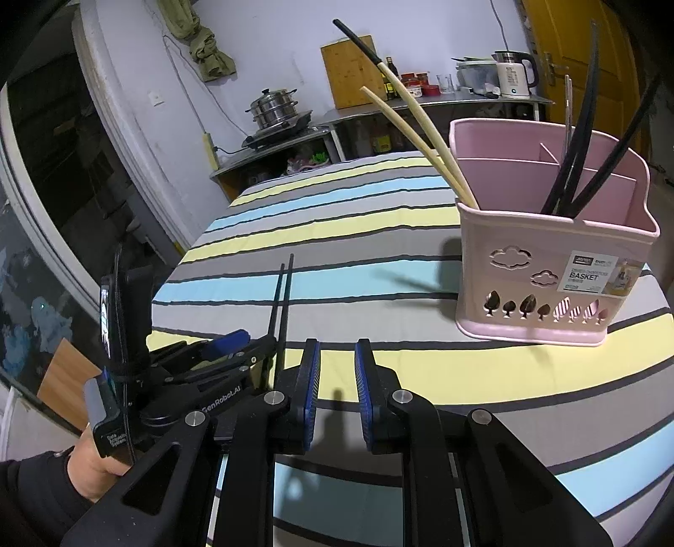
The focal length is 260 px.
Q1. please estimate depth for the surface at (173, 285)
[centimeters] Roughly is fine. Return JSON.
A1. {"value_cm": 41}

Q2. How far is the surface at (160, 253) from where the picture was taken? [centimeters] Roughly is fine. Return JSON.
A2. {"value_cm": 189}

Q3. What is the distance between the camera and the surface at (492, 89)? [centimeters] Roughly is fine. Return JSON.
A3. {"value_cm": 82}

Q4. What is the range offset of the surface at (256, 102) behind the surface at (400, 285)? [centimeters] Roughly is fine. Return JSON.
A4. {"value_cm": 86}

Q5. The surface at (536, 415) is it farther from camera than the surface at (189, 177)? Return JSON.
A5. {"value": false}

